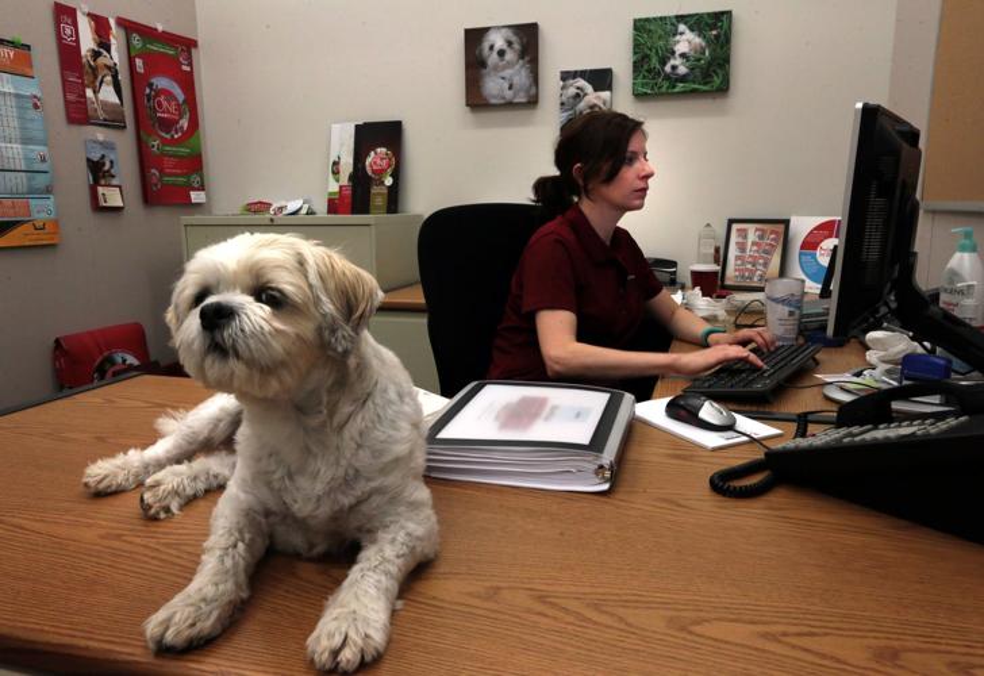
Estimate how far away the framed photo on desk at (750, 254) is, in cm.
265.2
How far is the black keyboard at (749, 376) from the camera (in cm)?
127.3
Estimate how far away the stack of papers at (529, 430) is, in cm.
89.2
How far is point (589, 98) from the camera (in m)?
2.746
